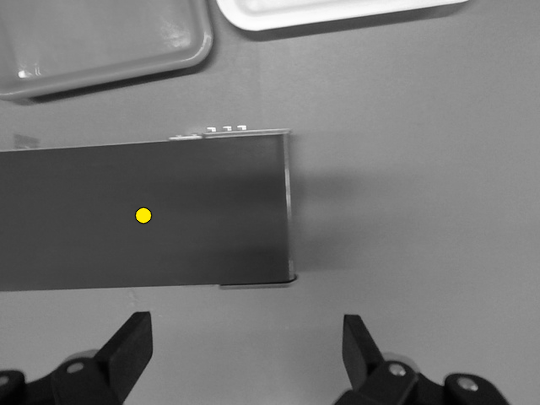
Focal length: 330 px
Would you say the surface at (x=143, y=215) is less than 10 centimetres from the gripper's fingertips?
no

